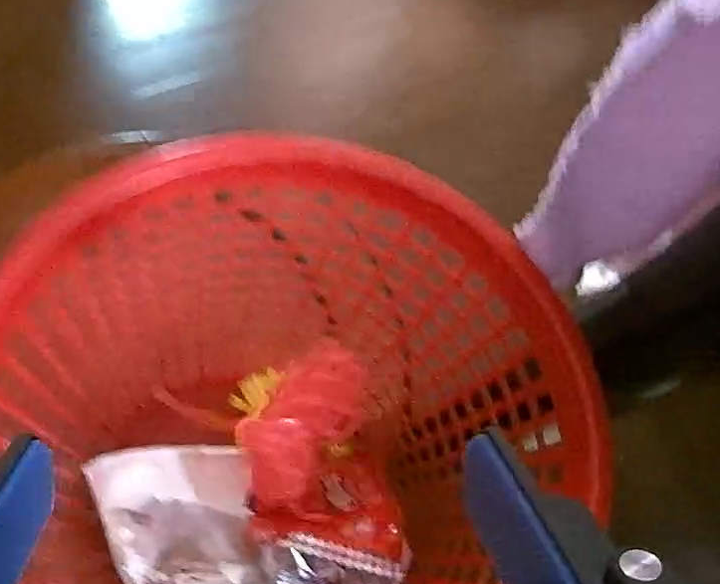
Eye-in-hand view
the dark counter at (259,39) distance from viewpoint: 103.3 centimetres
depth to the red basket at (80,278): 18.9 centimetres
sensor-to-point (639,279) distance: 24.1 centimetres
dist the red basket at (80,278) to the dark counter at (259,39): 96.1 centimetres
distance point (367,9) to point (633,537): 105.6 centimetres
